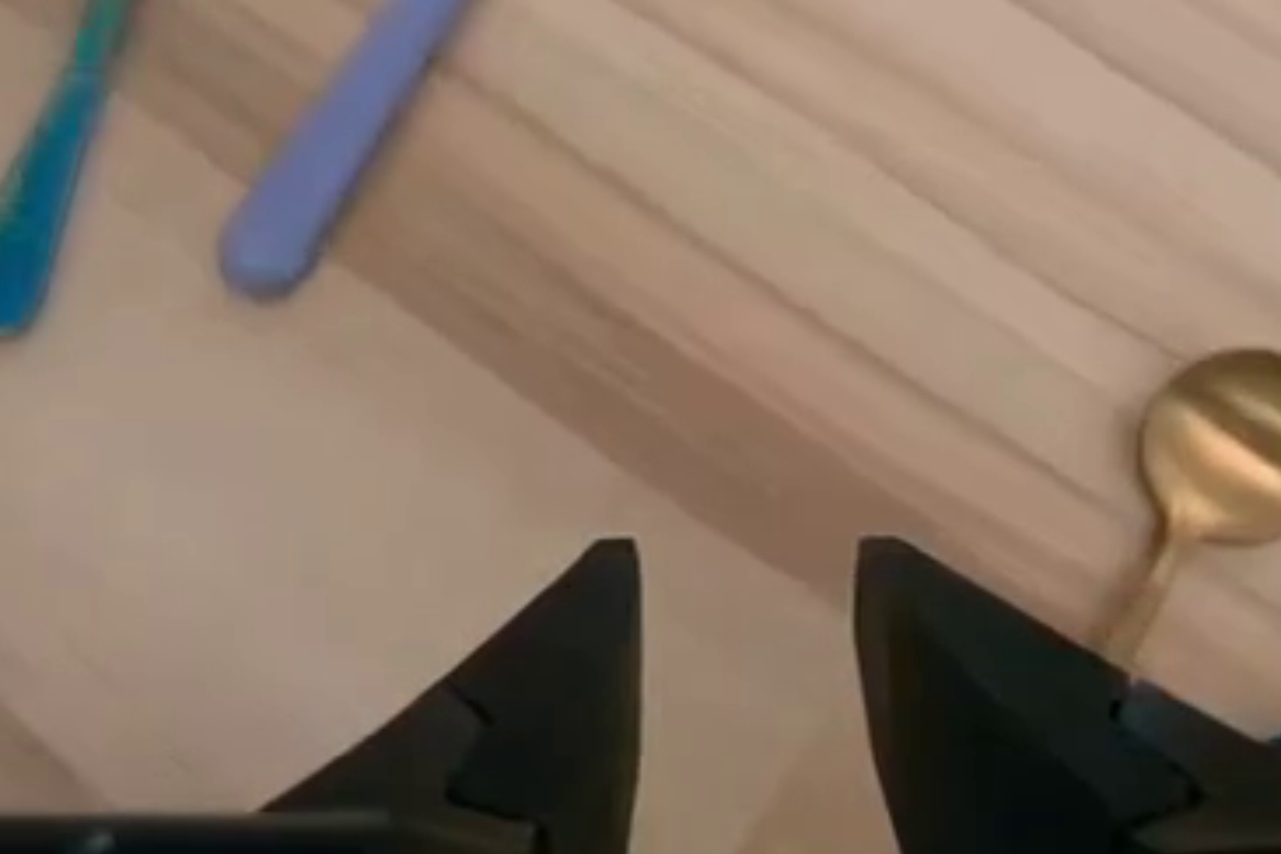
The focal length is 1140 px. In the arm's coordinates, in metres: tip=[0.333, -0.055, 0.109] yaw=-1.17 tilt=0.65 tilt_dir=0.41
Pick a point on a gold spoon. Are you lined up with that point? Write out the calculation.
Gold spoon: pixel (1233, 449)
Going straight down, the gripper lands at: (712, 654)
Gap right in the picture ~ 0.105 m
Gap up in the picture ~ 0.039 m
Picture right, in the arm's axes = (cos(yaw), sin(yaw)) = (cos(-1.17), sin(-1.17)) = (0.390, -0.921)
Picture up, in the arm's axes = (-sin(yaw), cos(yaw)) = (0.921, 0.390)
Move = gap right * picture right + gap up * picture up = 0.105 * (0.390, -0.921) + 0.039 * (0.921, 0.390) = (0.077, -0.081) m
New position = tip + move = (0.333, -0.055) + (0.077, -0.081) = (0.410, -0.136) m
Distance to move = sqrt(0.077**2 + (-0.081)**2) = 0.112 m
Lined up (within 0.02 m)? 0.112 >= 0.02, so no
